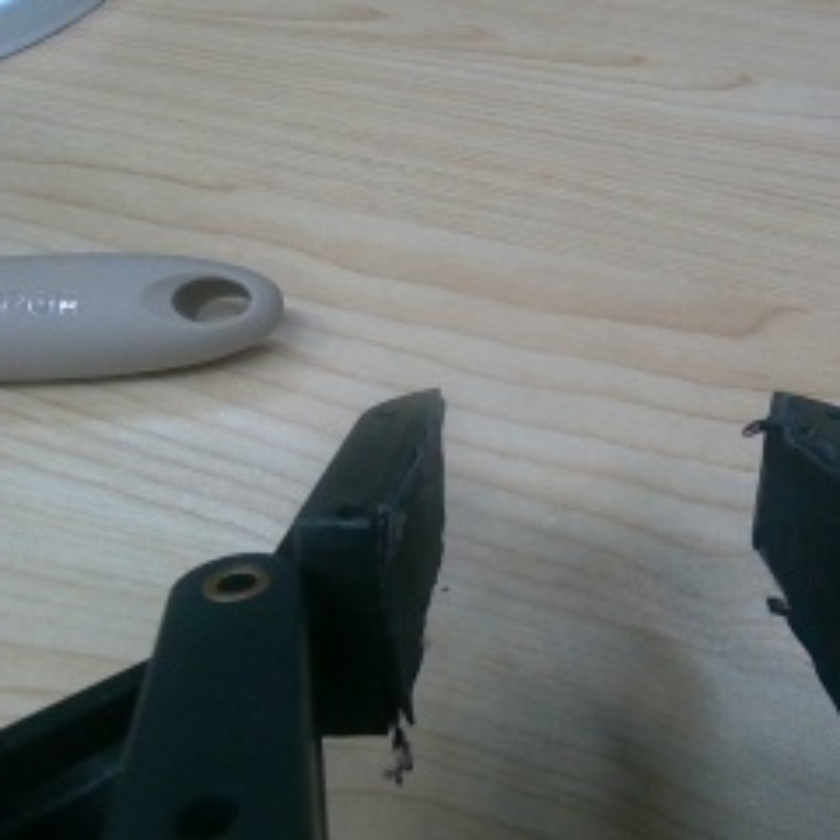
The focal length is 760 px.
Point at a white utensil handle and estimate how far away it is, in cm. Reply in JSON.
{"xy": [19, 320], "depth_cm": 13.6}
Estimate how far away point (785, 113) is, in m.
0.22
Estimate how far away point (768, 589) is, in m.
0.13
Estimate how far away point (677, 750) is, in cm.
11.2
